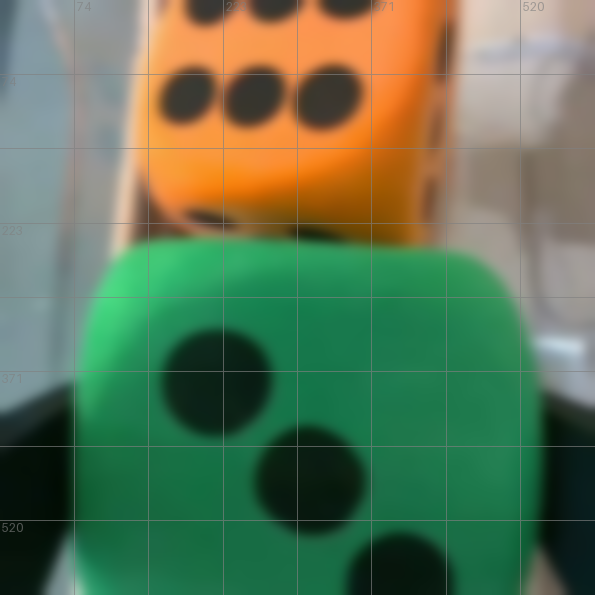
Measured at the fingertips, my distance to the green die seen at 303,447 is 2.6 cm.
